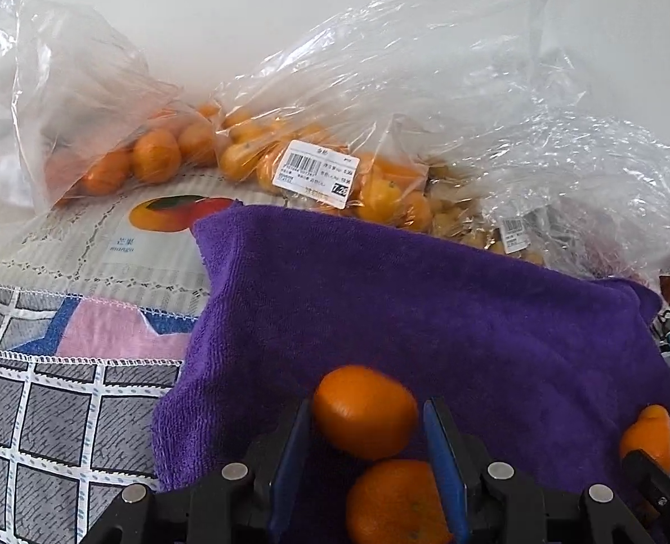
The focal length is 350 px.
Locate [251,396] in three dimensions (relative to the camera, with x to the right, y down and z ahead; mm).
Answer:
(-30, 43, 115)

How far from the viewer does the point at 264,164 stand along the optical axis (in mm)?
238

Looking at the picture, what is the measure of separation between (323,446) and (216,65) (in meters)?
0.312

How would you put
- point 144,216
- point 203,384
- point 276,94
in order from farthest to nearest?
1. point 276,94
2. point 144,216
3. point 203,384

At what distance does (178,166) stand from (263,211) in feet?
0.397

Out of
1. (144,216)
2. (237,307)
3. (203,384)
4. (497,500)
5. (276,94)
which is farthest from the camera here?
(276,94)

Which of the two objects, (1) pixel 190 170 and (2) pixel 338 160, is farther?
(1) pixel 190 170

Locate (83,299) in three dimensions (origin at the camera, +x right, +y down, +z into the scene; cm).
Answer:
(-13.4, 0.9, 14.8)

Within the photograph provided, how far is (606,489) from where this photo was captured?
0.051 metres

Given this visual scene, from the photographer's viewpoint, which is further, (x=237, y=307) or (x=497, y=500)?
(x=237, y=307)

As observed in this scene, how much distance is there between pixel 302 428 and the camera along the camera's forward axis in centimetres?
9.4

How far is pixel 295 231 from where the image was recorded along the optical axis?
0.556 feet

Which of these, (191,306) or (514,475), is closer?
(514,475)

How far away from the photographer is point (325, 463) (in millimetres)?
116

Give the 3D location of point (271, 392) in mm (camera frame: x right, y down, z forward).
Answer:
(-25, 45, 126)

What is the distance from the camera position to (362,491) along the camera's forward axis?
0.096 metres

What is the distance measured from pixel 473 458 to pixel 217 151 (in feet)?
0.844

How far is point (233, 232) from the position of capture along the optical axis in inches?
6.27

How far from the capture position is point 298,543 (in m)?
0.092

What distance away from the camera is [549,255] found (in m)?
0.240

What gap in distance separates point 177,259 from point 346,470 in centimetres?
14.3

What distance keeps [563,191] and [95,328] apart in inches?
12.51

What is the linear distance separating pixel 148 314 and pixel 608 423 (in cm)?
28.9
